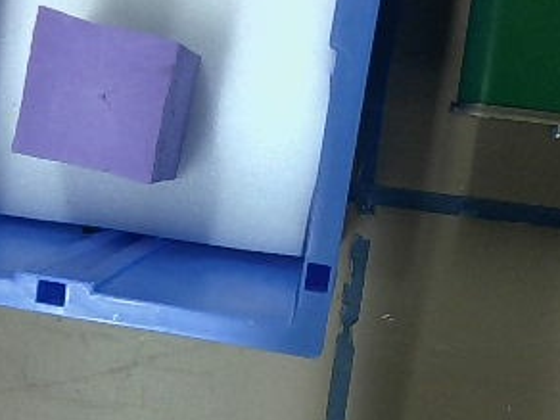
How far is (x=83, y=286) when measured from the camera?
334 millimetres

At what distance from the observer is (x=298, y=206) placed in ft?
1.39

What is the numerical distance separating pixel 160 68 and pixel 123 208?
92 mm

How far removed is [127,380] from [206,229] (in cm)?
10.3

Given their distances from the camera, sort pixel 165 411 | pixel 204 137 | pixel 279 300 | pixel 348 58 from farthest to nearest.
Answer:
pixel 165 411 → pixel 204 137 → pixel 279 300 → pixel 348 58

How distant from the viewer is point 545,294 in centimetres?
44.9

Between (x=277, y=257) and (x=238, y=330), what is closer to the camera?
(x=238, y=330)

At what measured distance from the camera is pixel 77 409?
1.552 ft

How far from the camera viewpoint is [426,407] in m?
0.46

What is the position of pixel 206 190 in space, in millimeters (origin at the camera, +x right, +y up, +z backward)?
(-35, 9, -425)

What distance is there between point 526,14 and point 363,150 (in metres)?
0.11

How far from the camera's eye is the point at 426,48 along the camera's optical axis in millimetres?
443

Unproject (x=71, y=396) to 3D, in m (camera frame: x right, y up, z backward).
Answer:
(-0.112, -0.100, -0.473)

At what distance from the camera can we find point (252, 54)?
1.375ft

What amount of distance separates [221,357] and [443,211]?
0.14m

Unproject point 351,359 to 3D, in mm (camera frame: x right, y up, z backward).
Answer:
(38, -78, -459)

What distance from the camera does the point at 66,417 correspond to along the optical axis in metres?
0.47

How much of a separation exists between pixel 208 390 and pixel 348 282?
0.309ft

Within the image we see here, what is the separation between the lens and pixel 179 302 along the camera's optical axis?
336 mm

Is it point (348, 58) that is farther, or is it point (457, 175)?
point (457, 175)

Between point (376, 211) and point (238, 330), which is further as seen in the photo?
point (376, 211)

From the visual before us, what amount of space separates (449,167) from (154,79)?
0.16 meters

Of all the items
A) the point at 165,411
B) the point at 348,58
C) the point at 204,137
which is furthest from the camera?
the point at 165,411
